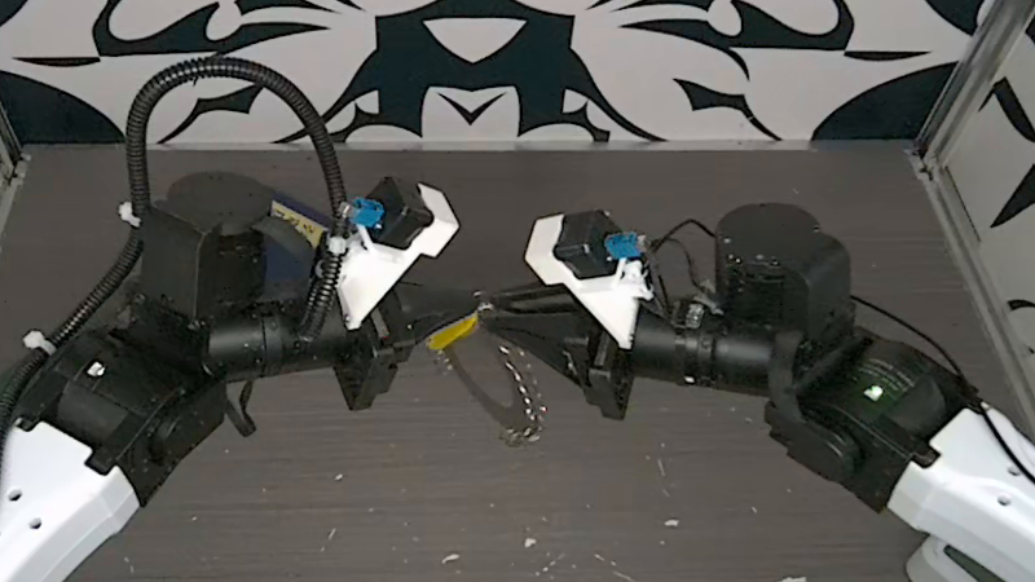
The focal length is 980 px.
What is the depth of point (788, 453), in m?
0.55
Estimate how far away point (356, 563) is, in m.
0.90
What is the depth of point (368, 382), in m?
0.59
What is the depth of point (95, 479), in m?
0.47
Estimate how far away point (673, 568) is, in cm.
90.9
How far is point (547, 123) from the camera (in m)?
1.26
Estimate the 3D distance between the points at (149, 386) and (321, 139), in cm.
15.6
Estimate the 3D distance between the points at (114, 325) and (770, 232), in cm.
36.8
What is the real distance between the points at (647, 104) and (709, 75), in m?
0.08
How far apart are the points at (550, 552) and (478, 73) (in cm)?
56.8
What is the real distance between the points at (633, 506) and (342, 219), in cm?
52.9
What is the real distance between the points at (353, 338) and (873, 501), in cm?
30.6
